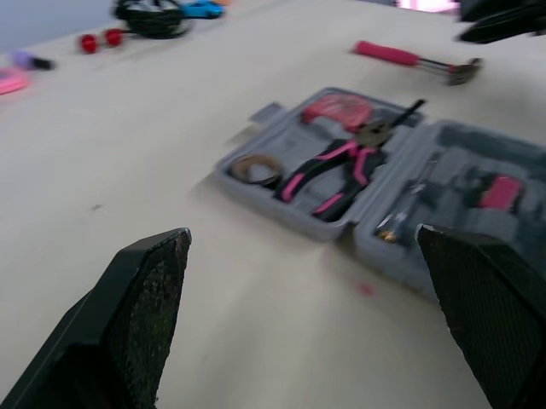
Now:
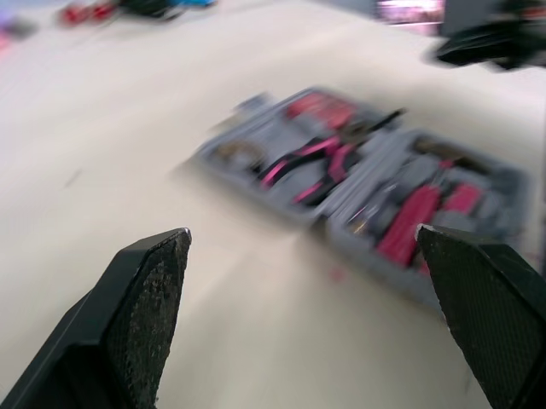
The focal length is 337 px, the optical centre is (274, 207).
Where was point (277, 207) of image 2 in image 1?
[301, 218]
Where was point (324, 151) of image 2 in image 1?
[347, 153]
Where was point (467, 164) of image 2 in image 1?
[503, 154]
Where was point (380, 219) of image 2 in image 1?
[410, 223]
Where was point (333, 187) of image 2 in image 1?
[358, 192]
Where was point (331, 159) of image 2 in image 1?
[354, 162]
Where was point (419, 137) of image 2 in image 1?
[445, 129]
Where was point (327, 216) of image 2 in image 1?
[354, 223]
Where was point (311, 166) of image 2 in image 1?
[334, 171]
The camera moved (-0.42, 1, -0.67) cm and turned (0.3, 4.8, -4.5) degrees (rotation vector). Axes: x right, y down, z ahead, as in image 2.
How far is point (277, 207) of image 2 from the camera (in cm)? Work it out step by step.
Same point in image 1: (301, 218)
Lens distortion: small
Corrected for the turn = (301, 218) rotated by (-0.3, -4.8, 4.5) degrees = (272, 221)
Shift in y = 221 - 207 = 14 px
Pixels from centre = 221 - 207 = 14 px
Depth = (focal length × move down - pixels from centre × move ahead) / shift = (337 × 1 - 14 × (-0.67)) / 14 = (337 - (-9.38)) / 14 = 346.38 / 14 = 24.7 cm
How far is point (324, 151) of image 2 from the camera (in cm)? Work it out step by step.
Same point in image 1: (347, 153)
Lens distortion: small
Corrected for the turn = (347, 153) rotated by (-0.3, -4.8, 4.5) degrees = (322, 160)
Shift in y = 160 - 151 = 9 px, too small to triangulate
Estimated depth ≈ 29.6 cm
